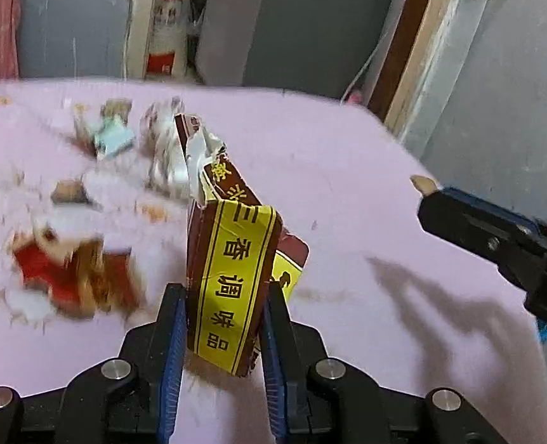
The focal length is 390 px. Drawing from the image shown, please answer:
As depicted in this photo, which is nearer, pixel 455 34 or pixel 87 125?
pixel 87 125

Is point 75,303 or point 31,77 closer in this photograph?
point 75,303

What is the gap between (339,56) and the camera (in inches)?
48.96

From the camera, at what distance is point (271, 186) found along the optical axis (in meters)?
0.248

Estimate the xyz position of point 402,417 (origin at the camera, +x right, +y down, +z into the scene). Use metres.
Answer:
(0.029, 0.042, 0.073)

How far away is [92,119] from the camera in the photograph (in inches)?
10.35

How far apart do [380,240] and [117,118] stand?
0.677 ft

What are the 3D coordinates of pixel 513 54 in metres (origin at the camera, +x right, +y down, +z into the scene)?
(0.615, -0.394, 0.772)

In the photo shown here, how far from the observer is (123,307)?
152mm

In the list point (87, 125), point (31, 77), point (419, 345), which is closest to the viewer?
point (419, 345)

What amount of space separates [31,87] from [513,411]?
411mm

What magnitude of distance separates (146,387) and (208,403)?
0.064 metres

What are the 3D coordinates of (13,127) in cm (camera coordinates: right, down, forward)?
(-17.4, -6.3, 21.5)

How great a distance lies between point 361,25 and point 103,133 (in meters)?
1.190

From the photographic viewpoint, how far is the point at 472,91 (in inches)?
36.07

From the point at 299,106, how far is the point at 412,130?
79.9 cm

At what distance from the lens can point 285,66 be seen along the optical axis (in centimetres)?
120.2

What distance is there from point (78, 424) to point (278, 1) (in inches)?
46.95

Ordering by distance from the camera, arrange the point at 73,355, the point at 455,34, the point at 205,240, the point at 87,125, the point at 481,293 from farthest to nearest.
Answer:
the point at 455,34, the point at 87,125, the point at 481,293, the point at 73,355, the point at 205,240

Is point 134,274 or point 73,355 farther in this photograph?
point 134,274

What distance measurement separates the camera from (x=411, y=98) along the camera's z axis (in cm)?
98.8

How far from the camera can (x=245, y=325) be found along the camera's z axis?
4.41 inches

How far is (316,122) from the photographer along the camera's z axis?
13.53 inches
